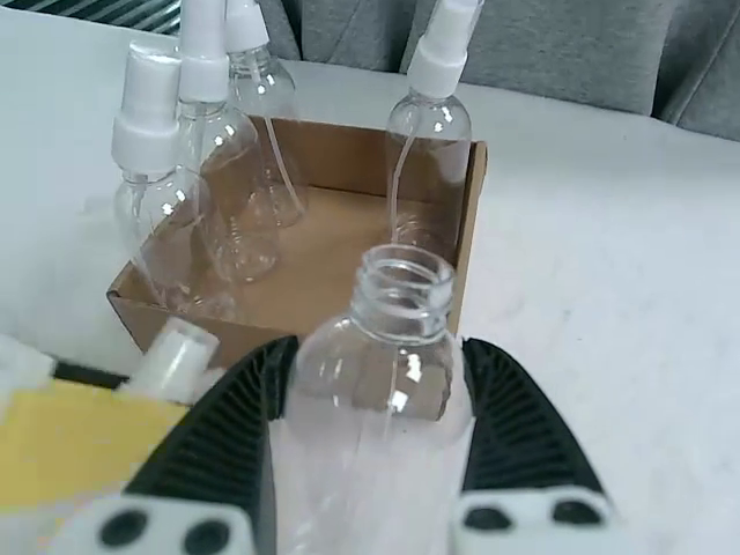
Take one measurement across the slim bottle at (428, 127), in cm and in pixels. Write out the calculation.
Actual size ≈ 4.0 cm
Opposite edges: (388, 125), (471, 131)
Size in the image = √((471 - 388)² + (131 - 125)²) = 83 px
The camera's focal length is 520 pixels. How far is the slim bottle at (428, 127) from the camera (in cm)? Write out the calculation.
Depth = focal length × actual size / size in the image = 520 × 4.0 / 83 = 25.1 cm
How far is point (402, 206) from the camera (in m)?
0.29
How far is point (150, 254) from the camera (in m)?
0.21
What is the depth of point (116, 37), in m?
0.51
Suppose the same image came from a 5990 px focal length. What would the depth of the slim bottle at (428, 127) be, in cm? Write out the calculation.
Depth = focal length × actual size / size in the image = 5990 × 4.0 / 83 = 288.7 cm
